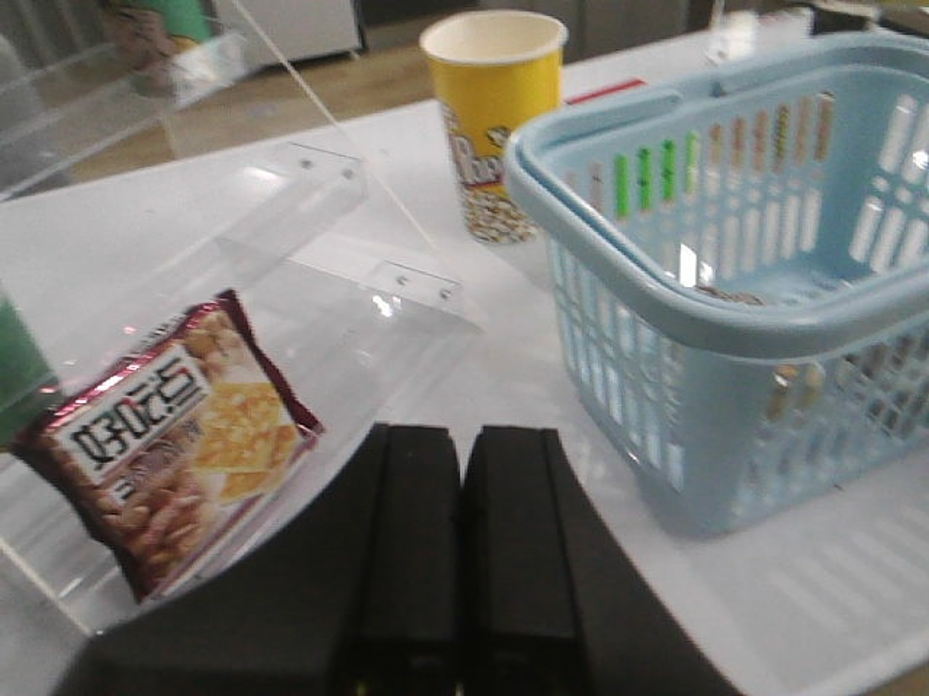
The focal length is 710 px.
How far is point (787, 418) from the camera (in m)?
0.358
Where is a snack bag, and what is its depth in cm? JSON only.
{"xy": [169, 450], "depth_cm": 39.7}
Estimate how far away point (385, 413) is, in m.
0.519
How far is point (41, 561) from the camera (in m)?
0.448
